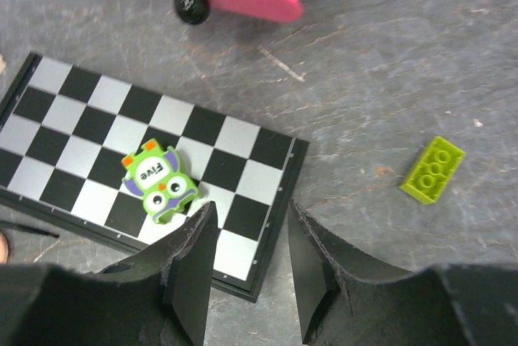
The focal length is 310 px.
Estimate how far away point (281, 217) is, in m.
0.288
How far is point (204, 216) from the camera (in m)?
0.120
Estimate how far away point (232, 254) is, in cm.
28.2
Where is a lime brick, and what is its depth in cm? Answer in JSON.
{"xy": [435, 166], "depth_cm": 31.6}
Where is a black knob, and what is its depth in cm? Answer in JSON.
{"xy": [196, 16], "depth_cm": 25.7}
